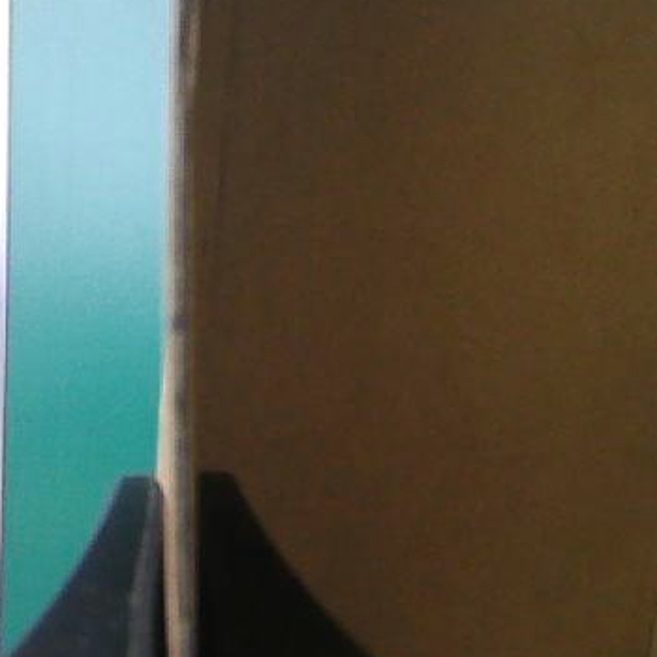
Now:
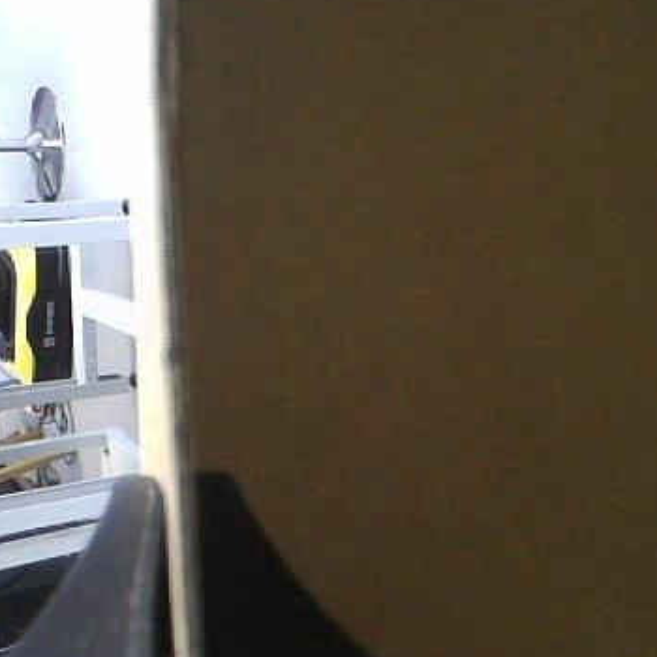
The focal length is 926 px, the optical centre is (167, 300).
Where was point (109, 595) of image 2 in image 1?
on the gripper
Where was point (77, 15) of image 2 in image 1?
out of view
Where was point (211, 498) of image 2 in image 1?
on the gripper
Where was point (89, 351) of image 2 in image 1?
out of view
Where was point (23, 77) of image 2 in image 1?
out of view
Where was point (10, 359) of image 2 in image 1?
out of view
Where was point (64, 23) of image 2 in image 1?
out of view
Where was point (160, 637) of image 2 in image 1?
on the gripper
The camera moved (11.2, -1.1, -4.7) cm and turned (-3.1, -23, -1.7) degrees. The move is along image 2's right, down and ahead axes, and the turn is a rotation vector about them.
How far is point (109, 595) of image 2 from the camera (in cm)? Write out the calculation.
In image 1: it moves with the camera, so can't triangulate
Depth by eye ≈ 8.7 cm
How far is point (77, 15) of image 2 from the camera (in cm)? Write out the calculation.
In image 1: out of view, so can't triangulate
Depth by eye ≈ 316.8 cm
